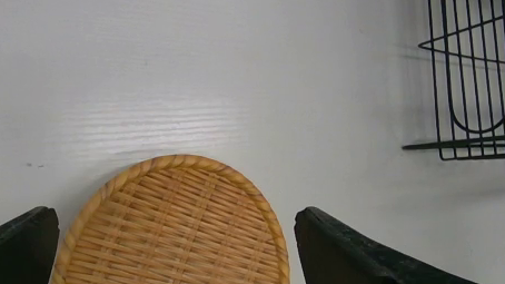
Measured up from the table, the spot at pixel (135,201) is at 16 millimetres.
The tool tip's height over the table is 142 millimetres.
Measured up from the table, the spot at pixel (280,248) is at 19 millimetres.
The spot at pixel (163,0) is 0 millimetres above the table.
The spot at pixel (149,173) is 19 millimetres above the table.
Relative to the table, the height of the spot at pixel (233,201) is 16 millimetres.
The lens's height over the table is 277 millimetres.
